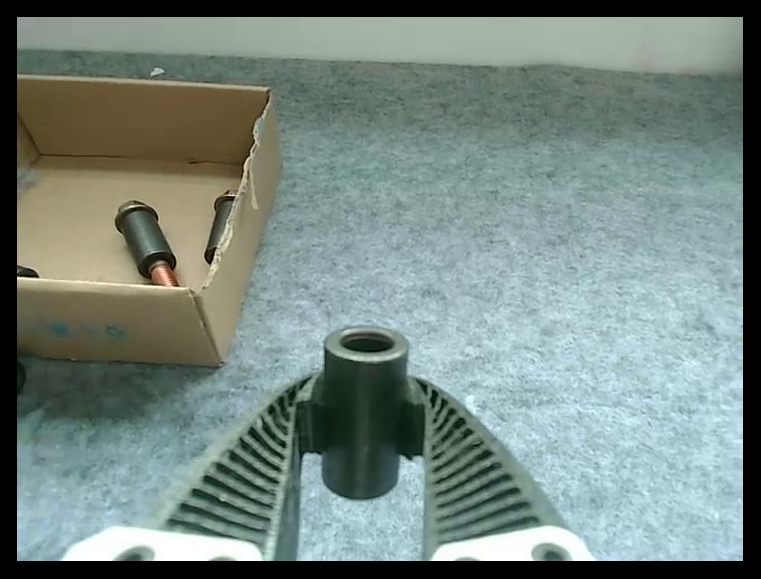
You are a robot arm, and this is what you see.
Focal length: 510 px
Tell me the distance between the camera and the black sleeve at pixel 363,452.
108 mm or so.
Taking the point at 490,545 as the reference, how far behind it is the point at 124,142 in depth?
229 mm.
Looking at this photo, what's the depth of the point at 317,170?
Approximately 321 mm.
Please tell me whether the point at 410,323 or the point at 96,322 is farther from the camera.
I'd go with the point at 410,323.
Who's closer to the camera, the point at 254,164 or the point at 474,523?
The point at 474,523 is closer to the camera.
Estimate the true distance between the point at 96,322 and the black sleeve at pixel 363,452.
Straight line: 150 mm.
